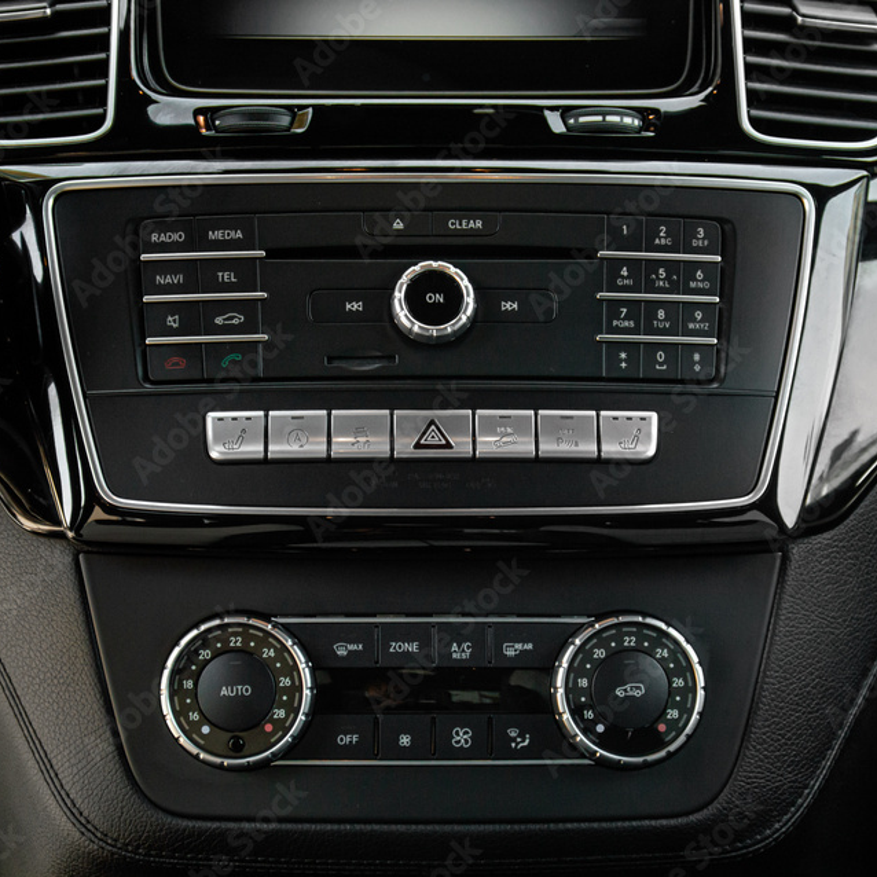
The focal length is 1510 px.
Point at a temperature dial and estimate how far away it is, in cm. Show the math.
Pixel: (237, 692)
Opposite edges: (178, 740), (296, 641)
Apparent span = sqrt((296 - 178)^2 + (740 - 641)^2) = 154 px
Physical span ≈ 5.3 cm
Distance from the camera = focal length * physical span / apparent span = 1510 * 5.3 / 154 = 52.0 cm
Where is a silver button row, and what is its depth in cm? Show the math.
Pixel: (432, 436)
Opposite edges: (209, 436), (655, 432)
Apparent span = sqrt((655 - 209)^2 + (436 - 432)^2) = 446 px
Physical span ≈ 14.9 cm
Distance from the camera = focal length * physical span / apparent span = 1510 * 14.9 / 446 = 50.4 cm
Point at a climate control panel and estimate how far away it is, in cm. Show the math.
Pixel: (433, 689)
Opposite edges: (161, 693), (701, 689)
Apparent span = sqrt((701 - 161)^2 + (693 - 689)^2) = 540 px
Physical span ≈ 18.7 cm
Distance from the camera = focal length * physical span / apparent span = 1510 * 18.7 / 540 = 52.3 cm
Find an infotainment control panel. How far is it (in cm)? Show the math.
Pixel: (429, 340)
Opposite edges: (66, 340), (792, 340)
Apparent span = 792 - 66 = 726 px
Physical span ≈ 24.5 cm
Distance from the camera = focal length * physical span / apparent span = 1510 * 24.5 / 726 = 51.0 cm
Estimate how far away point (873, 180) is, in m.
0.529
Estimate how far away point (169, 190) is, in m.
0.505
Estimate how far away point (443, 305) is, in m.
0.506
